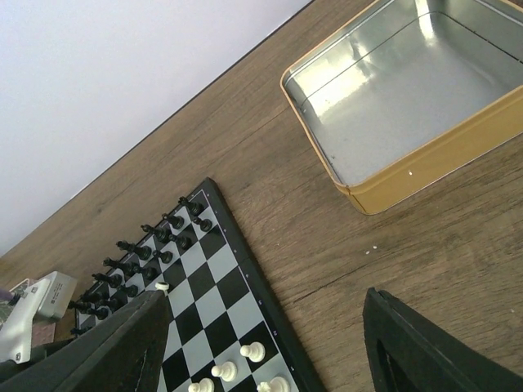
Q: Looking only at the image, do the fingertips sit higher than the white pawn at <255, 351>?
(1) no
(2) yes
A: 2
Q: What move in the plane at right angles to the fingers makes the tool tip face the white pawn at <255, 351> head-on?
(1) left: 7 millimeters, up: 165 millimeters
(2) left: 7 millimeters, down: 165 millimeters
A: 2
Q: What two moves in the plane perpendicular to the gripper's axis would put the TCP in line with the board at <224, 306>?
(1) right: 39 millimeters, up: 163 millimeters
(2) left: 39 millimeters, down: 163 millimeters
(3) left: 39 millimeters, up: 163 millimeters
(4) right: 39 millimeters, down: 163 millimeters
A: 2
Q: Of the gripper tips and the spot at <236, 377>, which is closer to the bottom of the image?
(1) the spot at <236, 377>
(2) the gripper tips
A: 1
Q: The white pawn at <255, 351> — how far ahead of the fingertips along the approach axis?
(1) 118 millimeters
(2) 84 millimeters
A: 1
